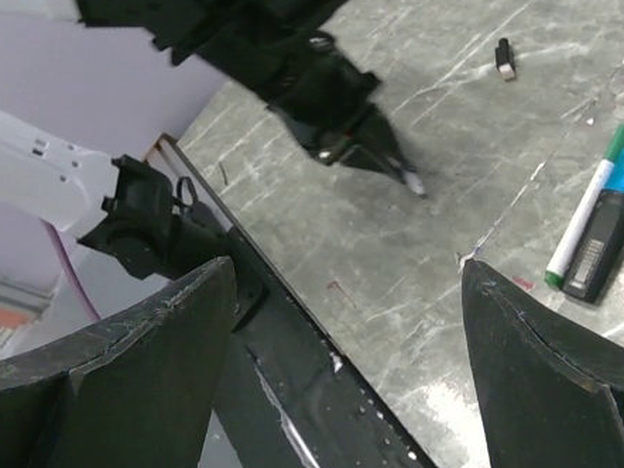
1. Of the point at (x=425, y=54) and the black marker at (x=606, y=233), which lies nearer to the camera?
black marker at (x=606, y=233)
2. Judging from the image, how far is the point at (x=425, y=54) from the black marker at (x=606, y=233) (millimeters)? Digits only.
279
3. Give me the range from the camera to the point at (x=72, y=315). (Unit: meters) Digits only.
0.769
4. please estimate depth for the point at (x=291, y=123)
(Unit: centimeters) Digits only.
42.7
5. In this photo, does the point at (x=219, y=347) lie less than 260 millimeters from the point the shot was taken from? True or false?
true
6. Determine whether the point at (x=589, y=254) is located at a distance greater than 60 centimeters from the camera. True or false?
false
